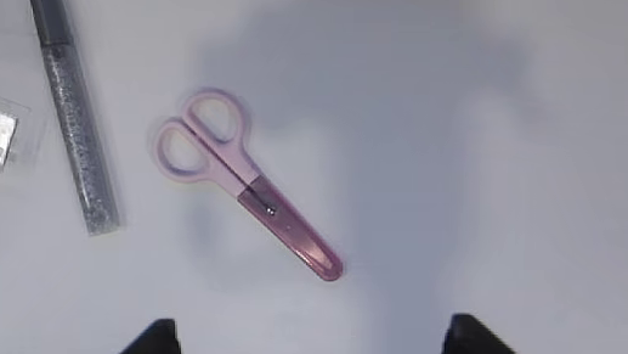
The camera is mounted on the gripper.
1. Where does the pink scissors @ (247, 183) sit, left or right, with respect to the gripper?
Left
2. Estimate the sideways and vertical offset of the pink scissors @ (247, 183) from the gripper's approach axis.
3.0 cm to the left; 4.4 cm down
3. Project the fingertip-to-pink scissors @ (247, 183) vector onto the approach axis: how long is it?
19.3 cm
